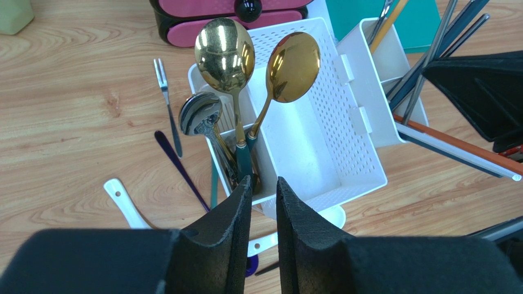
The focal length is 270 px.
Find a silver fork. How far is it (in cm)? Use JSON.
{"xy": [160, 72], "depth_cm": 34.8}
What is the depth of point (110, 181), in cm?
31.2
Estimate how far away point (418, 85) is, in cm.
25.8
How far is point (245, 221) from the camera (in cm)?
9.6
